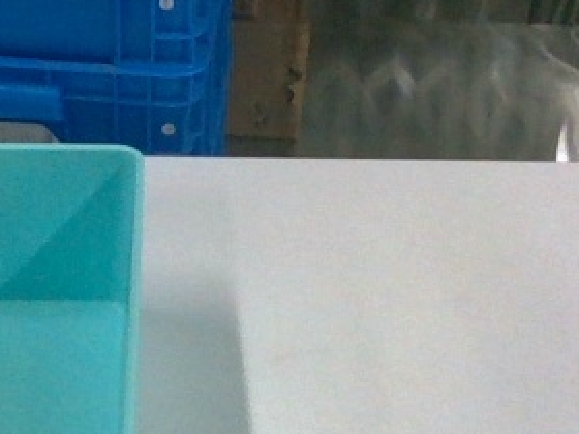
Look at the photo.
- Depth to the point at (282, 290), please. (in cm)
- 50.2 centimeters.
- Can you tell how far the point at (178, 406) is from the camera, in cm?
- 42.0 centimeters.
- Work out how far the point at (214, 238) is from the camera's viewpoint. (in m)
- 0.534 meters.
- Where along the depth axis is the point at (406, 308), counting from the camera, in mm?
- 504 millimeters.
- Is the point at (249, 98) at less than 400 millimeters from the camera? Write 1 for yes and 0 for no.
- 0
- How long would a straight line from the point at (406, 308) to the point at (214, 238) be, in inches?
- 5.0 inches.
